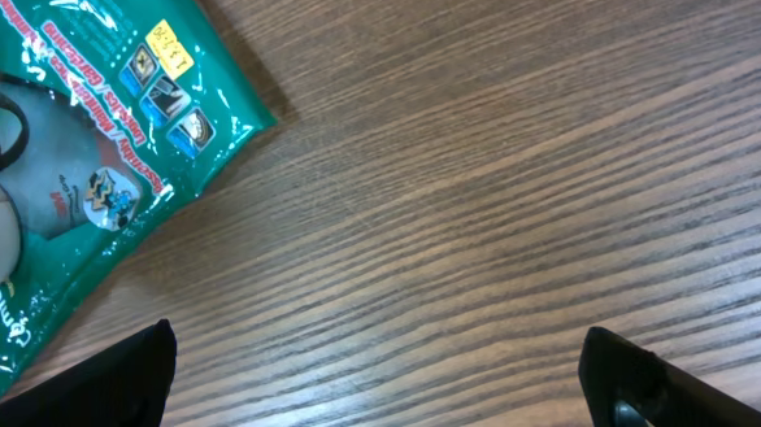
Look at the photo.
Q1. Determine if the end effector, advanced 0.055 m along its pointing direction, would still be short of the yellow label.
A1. Yep

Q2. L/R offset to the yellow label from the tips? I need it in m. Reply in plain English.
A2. Roughly 0.085 m to the left for the yellow label.

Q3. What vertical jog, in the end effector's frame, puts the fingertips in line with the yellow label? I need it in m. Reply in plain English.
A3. Target offset 0.053 m up.

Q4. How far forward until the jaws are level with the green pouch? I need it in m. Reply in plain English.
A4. 0.107 m.

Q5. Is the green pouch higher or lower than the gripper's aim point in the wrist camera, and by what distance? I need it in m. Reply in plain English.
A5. Jog 0.029 m up.

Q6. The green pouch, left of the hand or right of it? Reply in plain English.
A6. From what I can see, left.

